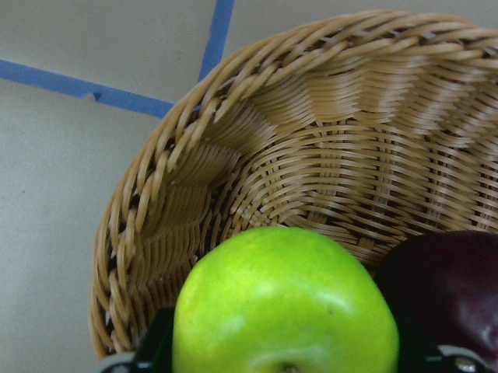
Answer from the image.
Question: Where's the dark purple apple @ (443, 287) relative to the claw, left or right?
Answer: right

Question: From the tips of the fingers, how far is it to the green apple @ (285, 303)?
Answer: 2.0 in

